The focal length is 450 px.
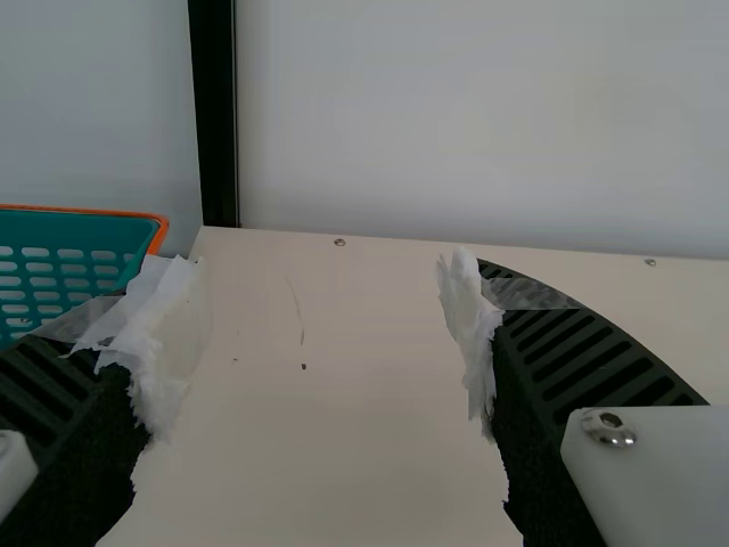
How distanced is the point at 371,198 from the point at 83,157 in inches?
13.86

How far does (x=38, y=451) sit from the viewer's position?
0.07 metres

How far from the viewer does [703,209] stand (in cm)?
62.7

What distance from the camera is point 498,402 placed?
9.4cm

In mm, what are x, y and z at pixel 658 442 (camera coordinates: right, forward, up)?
(42, 63, -25)

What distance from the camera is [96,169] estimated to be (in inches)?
20.87

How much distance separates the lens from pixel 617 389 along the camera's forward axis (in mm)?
78

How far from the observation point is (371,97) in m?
0.52

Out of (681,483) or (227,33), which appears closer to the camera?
(681,483)

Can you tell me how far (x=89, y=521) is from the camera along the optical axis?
0.08 metres

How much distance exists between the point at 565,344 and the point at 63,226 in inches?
18.52

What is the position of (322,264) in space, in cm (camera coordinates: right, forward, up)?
(-4.6, 49.4, 0.2)

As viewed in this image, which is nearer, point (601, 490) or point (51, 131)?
point (601, 490)

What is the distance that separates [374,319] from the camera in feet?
1.43

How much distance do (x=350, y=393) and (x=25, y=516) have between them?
308 millimetres

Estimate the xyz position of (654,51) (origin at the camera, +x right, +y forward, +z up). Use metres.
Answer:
(0.339, 0.514, 0.251)

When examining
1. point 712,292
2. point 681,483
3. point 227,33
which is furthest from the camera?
point 712,292

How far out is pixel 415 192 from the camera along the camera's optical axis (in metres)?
0.59

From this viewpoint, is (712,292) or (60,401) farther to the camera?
(712,292)

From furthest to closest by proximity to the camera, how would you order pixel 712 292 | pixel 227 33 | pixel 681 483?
pixel 712 292
pixel 227 33
pixel 681 483

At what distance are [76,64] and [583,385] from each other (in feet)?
1.88

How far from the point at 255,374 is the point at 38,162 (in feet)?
1.30

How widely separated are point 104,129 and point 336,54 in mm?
280
